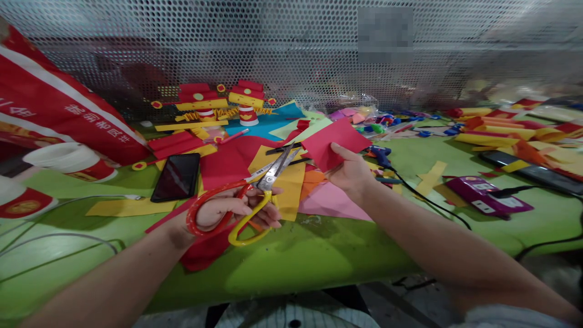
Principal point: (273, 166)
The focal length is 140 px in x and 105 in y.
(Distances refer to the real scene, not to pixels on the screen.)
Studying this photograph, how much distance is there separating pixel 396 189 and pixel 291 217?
0.256 metres

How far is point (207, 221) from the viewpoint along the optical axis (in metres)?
0.166

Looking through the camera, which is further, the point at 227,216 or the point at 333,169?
the point at 333,169

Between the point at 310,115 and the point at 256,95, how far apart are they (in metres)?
0.204

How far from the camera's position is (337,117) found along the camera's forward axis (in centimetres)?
53.4

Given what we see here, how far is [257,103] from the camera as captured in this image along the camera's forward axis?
451 mm

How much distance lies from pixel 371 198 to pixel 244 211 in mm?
186

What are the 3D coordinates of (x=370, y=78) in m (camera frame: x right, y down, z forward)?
(0.390, -0.469, 0.573)

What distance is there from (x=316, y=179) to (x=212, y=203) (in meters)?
0.233

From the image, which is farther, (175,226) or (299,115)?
(299,115)

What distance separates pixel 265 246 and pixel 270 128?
17.44 inches

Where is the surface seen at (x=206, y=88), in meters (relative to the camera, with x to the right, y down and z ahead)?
(-0.189, -0.292, 0.405)

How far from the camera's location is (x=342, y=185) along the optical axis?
0.781 ft

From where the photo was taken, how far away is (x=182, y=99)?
16.17 inches

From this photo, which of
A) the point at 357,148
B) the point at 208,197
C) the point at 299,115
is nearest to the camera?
the point at 208,197

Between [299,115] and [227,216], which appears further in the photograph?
[299,115]

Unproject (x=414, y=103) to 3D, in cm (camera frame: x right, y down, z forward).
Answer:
(65.1, -38.7, 66.2)

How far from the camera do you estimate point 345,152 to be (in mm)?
234

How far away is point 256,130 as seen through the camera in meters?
0.493

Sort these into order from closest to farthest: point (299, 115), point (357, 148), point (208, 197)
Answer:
point (208, 197) → point (357, 148) → point (299, 115)

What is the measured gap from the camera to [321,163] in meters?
0.245

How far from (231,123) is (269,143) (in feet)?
0.701

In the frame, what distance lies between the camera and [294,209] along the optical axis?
26.1cm
